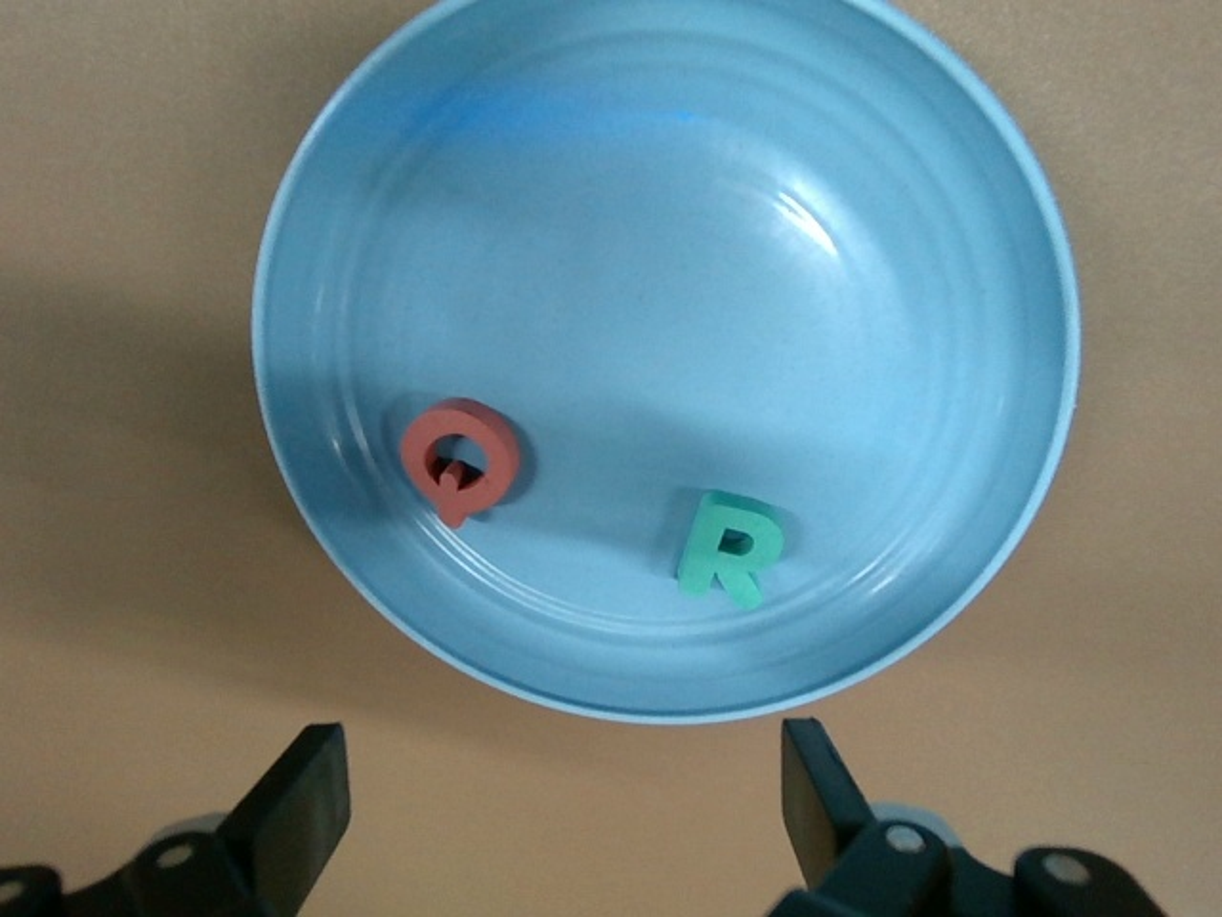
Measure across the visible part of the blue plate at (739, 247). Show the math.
Real span ≈ 19.3 cm
Opposite edges: (256, 361), (1077, 361)
Apparent span = 1077 - 256 = 821 px
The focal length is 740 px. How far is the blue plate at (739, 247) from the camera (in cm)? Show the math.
Depth = focal length · real span / apparent span = 740 · 19.3 / 821 = 17.4 cm
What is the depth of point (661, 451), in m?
0.207
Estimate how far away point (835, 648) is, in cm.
21.2
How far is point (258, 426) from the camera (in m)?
0.221
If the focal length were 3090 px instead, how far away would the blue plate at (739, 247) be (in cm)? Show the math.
Depth = focal length · real span / apparent span = 3090 · 19.3 / 821 = 72.6 cm
